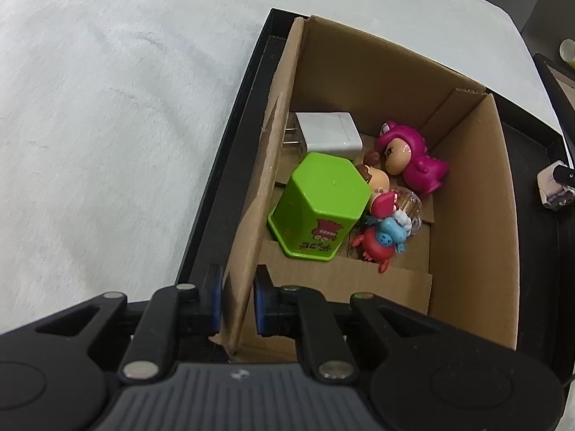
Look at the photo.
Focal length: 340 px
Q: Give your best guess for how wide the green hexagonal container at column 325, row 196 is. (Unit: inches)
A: 1.7 in
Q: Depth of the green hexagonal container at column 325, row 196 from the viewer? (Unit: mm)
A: 180 mm
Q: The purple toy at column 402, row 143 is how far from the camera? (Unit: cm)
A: 22.4 cm
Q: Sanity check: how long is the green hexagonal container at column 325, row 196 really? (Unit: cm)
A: 6.9 cm
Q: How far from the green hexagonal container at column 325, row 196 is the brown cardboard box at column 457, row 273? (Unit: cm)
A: 11.4 cm
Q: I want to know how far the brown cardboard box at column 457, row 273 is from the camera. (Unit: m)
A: 0.187 m
